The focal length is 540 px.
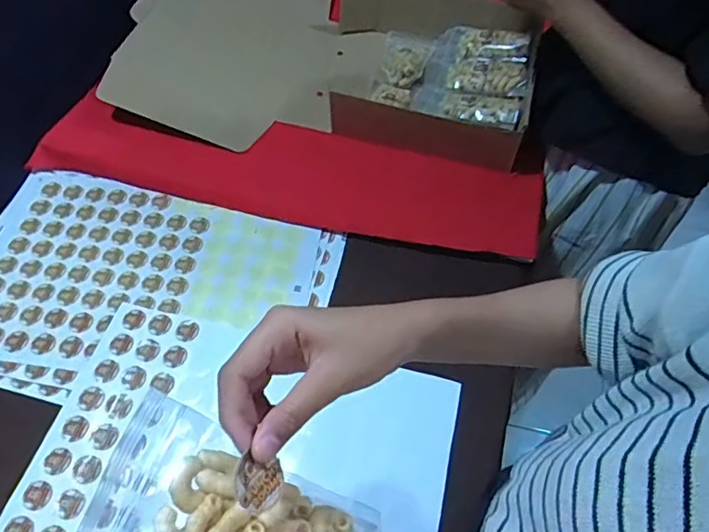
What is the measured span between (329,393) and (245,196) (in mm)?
831

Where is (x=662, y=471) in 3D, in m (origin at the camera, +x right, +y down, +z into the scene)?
(0.151, 0.101, 0.266)

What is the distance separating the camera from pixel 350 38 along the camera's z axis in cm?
108.6

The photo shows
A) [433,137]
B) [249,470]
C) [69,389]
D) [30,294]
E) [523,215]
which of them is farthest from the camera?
[523,215]

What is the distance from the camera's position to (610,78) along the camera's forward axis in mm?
769

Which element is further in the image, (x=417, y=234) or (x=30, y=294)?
(x=417, y=234)

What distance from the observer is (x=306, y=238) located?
824 millimetres

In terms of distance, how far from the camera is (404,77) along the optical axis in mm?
972

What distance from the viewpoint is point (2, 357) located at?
27.96 inches

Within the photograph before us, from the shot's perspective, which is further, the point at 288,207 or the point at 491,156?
the point at 288,207

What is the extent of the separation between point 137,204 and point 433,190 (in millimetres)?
530

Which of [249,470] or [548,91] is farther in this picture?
[548,91]

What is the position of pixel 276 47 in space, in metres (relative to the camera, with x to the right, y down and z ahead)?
(-0.164, -0.459, 1.139)

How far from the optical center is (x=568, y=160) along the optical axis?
852mm

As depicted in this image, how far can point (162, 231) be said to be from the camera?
2.702 feet

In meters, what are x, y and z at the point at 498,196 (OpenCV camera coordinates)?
(0.277, -0.134, 1.043)

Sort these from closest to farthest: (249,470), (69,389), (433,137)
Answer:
(249,470), (69,389), (433,137)

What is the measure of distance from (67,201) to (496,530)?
78.6 centimetres

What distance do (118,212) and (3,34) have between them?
0.321m

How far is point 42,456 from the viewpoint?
0.641m

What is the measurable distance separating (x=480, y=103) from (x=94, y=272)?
2.140 feet

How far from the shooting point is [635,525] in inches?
10.71

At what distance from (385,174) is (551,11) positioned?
0.389 m
